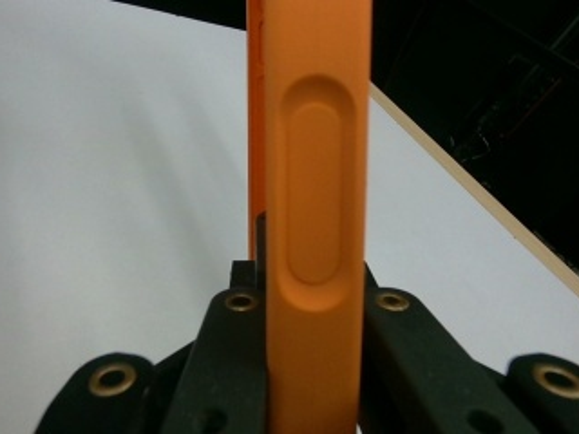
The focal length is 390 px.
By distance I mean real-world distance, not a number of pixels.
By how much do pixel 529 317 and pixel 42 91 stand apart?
417 mm

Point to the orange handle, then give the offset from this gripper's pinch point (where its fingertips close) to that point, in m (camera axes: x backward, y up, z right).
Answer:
(313,181), offset (0.062, 0.011, 0.002)

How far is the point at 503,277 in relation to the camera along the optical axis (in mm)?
357

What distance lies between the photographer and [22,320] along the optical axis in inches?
6.43

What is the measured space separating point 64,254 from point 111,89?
0.177 metres

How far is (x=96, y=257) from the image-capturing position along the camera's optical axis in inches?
7.91

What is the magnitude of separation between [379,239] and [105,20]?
35.8 cm

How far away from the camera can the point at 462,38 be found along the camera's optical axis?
148.8 centimetres

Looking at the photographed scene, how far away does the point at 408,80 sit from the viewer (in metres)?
1.600

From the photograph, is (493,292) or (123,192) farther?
(493,292)

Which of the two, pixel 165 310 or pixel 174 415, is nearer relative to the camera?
pixel 174 415

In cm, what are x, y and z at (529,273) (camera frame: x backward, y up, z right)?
(-37.8, -5.3, 22.1)

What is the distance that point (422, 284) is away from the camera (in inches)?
11.85

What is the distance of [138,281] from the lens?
201 mm

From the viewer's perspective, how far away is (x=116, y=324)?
180 mm

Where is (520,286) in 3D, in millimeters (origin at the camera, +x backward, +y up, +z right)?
(-357, -61, 201)

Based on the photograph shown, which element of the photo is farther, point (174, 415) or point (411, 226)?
point (411, 226)

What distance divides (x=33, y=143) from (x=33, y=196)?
0.158 feet
